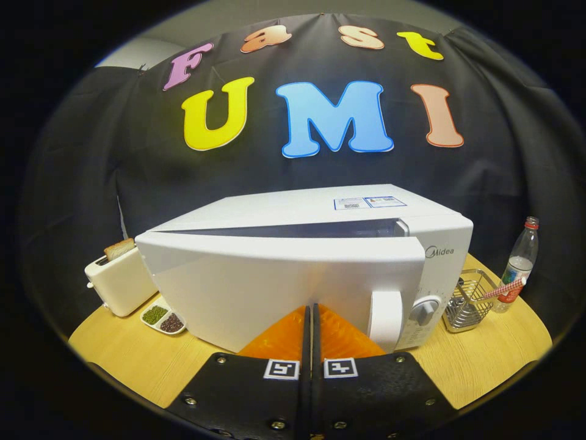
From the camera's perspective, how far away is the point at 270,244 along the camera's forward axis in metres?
0.14

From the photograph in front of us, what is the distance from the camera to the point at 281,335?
0.10m

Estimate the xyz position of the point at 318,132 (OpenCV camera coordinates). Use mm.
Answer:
(71, -304, 552)

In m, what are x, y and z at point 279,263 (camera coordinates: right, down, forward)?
(-0.009, 0.033, 0.128)

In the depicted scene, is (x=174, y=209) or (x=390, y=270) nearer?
(x=390, y=270)

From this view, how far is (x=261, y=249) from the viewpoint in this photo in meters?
0.13

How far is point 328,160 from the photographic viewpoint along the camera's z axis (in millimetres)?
570

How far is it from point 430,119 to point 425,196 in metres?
0.30

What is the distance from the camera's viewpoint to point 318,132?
1.807 feet

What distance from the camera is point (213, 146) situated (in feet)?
2.00

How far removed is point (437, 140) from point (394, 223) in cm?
57.2

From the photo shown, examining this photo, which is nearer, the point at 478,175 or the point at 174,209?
the point at 478,175

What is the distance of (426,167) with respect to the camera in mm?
502

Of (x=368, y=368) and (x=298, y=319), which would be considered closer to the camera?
(x=368, y=368)

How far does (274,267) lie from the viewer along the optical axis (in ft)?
0.43

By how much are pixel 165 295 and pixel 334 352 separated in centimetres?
25.1

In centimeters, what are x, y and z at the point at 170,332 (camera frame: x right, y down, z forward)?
(-26.6, 26.1, 29.2)

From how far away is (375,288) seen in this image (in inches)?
4.55

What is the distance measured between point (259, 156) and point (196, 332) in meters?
0.56

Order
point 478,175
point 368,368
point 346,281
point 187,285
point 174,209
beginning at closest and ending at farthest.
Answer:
point 368,368
point 346,281
point 187,285
point 478,175
point 174,209

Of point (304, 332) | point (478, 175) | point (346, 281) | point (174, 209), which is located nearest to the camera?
point (304, 332)

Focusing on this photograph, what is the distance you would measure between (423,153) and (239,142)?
58.9 cm

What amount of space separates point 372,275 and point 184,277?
0.571ft
